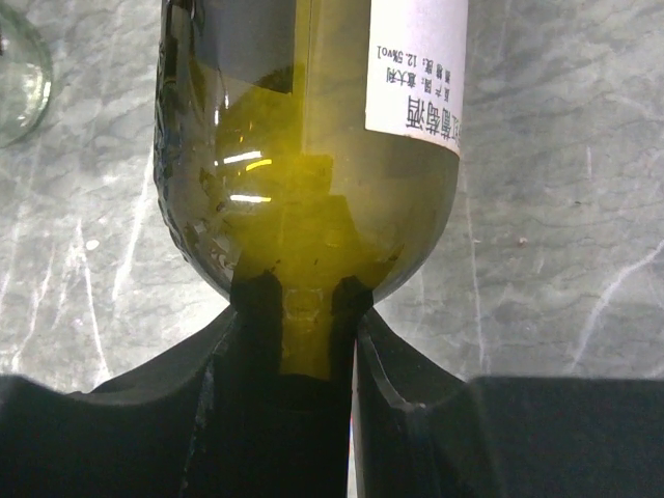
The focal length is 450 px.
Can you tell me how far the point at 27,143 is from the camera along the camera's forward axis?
25.5 cm

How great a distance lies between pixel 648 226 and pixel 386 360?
0.140 metres

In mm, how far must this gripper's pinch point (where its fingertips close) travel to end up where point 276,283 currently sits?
56

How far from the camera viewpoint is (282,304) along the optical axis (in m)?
0.098

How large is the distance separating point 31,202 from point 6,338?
89mm

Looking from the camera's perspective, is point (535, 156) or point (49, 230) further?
point (49, 230)

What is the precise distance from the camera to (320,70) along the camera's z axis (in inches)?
3.24

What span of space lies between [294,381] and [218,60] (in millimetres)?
70

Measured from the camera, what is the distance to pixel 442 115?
0.309ft

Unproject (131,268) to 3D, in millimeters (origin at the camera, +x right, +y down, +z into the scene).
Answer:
(-109, 10, 241)

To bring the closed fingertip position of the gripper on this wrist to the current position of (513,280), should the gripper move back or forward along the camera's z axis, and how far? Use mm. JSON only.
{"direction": "forward", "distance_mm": 37}

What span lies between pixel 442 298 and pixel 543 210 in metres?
0.054

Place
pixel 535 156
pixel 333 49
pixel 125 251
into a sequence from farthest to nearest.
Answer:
1. pixel 125 251
2. pixel 535 156
3. pixel 333 49

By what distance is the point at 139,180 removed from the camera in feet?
0.771

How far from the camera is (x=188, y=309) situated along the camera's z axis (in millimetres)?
233

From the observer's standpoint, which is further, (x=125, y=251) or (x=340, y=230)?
(x=125, y=251)

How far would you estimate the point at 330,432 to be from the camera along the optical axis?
0.347 feet

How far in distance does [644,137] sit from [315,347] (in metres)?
0.151

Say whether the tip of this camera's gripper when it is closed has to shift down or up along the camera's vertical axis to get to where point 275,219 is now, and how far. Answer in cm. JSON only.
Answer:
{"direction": "up", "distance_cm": 2.4}

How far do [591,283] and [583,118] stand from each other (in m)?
0.064

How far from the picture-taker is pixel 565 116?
0.175 meters

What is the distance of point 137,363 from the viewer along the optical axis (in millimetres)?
246

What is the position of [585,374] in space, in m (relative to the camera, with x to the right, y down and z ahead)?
(0.102, 0.050, 0.182)

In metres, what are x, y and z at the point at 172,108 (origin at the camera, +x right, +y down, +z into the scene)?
(-0.034, -0.030, 0.094)

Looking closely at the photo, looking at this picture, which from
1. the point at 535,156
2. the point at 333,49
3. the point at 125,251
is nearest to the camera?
the point at 333,49

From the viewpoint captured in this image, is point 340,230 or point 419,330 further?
point 419,330

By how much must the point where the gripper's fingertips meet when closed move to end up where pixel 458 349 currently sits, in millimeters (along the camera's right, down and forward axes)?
(63, 25, 46)
